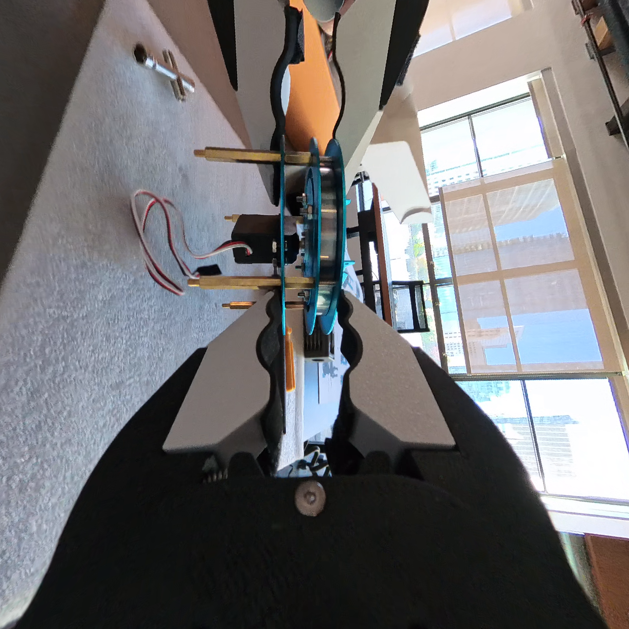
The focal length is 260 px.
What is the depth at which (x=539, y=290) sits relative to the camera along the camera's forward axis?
120.52 inches

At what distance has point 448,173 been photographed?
3721 millimetres

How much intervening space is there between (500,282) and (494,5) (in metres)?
3.94

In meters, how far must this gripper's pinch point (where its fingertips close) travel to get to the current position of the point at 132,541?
0.12

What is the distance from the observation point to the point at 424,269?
358.6 centimetres

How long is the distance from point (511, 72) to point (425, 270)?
8.767 feet

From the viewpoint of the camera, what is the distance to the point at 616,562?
2.21 m

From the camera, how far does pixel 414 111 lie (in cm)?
71.1

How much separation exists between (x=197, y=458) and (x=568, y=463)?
4.00m

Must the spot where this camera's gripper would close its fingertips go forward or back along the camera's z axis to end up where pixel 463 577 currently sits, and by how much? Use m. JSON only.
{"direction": "back", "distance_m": 0.112}

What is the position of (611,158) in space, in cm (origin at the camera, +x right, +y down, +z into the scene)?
(316.2, -166.6, 281.0)

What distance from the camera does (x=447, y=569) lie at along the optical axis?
4.2 cm

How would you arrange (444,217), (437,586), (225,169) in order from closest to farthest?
(437,586), (225,169), (444,217)

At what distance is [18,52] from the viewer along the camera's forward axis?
0.11 meters

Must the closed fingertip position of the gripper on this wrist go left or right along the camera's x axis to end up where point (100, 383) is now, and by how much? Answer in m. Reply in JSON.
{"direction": "left", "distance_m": 0.096}

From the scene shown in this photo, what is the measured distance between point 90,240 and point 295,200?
13.1 centimetres

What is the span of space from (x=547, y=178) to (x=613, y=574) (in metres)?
4.00

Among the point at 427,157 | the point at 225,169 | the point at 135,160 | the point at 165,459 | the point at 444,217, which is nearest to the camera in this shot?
the point at 165,459

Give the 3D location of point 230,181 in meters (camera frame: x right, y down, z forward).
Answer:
(-0.075, -0.119, 0.236)

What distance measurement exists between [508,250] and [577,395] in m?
1.75

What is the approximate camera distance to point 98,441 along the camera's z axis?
0.384ft

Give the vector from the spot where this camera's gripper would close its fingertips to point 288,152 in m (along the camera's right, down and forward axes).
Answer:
(-0.012, -0.072, -0.014)

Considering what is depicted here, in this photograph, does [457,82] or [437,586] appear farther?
[457,82]

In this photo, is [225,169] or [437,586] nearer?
[437,586]

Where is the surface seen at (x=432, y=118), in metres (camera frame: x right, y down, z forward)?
(1.712, -2.830, 3.815)

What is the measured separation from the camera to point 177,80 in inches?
7.03

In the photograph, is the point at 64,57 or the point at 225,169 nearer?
the point at 64,57
